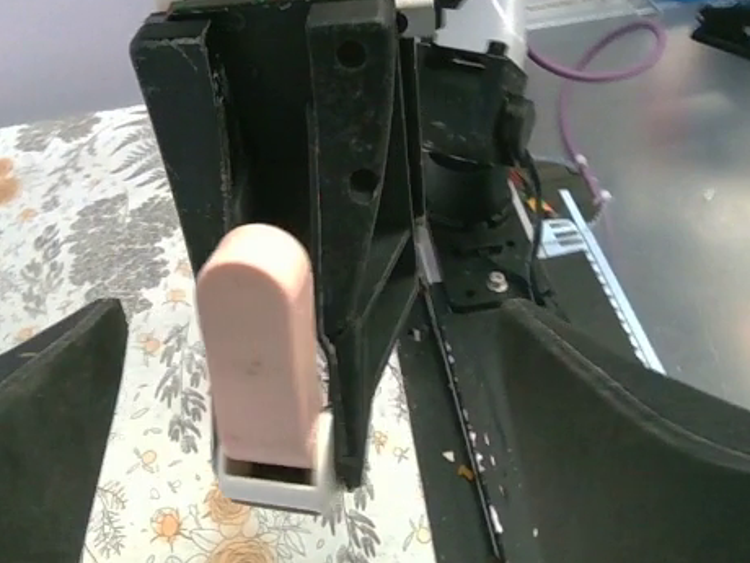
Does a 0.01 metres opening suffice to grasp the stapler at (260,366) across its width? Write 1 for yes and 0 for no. 0
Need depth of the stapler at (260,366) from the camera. around 15.2 centimetres
